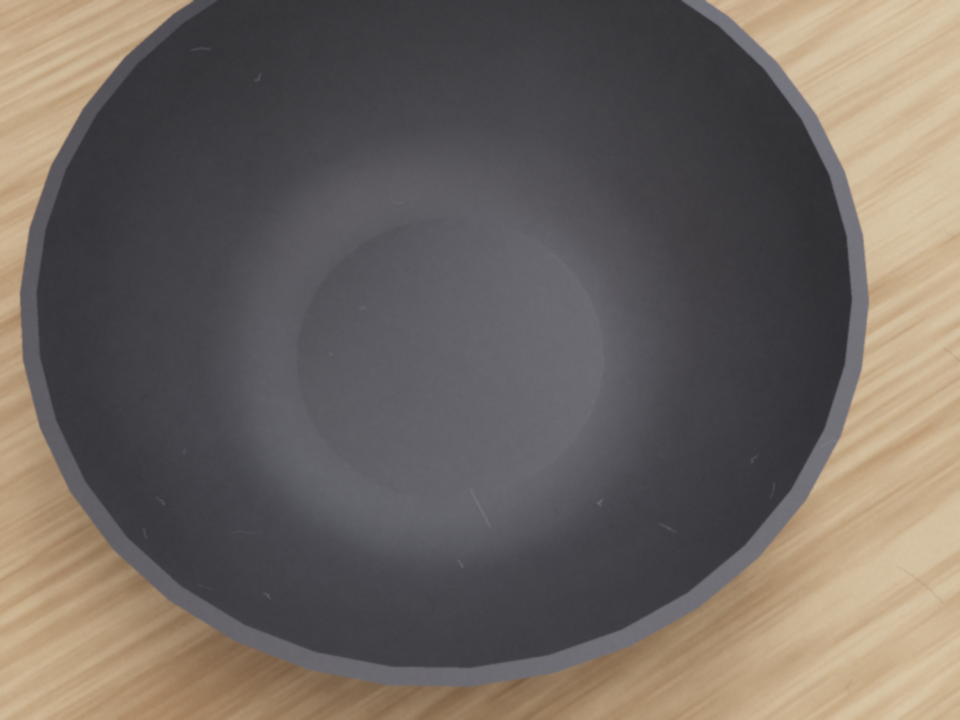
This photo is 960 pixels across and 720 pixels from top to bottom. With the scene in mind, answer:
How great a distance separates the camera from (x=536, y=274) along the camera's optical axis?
323mm

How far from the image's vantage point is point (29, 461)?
0.313m

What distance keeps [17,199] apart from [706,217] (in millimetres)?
147

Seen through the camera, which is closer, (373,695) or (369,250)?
(373,695)

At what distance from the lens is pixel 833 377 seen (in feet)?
0.895

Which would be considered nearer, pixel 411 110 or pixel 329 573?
pixel 329 573

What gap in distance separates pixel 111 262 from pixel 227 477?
4.7 centimetres

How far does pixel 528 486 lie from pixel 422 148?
0.253 ft

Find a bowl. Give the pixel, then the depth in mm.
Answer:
(443, 323), 319 mm

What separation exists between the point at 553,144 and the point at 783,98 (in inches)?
2.14

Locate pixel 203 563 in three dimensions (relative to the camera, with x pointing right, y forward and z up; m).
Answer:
(-0.048, 0.273, -0.036)

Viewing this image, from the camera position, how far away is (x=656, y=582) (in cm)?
27.1

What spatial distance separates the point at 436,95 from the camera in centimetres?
32.8

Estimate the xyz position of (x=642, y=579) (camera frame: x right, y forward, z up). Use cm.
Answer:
(2.9, 27.5, -3.9)

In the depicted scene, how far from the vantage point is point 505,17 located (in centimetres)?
31.9

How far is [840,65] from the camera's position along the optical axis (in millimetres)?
347

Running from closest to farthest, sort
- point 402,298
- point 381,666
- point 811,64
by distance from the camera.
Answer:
point 381,666, point 402,298, point 811,64

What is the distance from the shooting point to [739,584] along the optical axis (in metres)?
0.301
